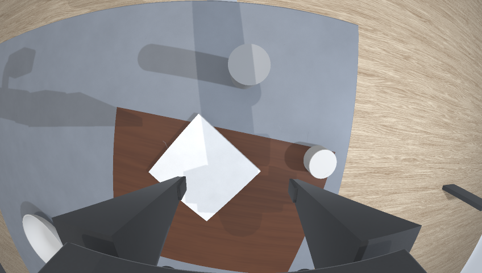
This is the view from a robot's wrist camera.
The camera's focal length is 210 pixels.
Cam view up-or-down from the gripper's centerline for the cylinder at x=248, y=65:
up
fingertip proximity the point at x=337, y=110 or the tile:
the tile
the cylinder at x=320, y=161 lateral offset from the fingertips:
right: 9.7 centimetres
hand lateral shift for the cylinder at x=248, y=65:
right: 0.8 centimetres
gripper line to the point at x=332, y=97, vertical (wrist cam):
up: 5.6 centimetres
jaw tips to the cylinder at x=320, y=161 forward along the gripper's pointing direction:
9.8 centimetres
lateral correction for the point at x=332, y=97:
right
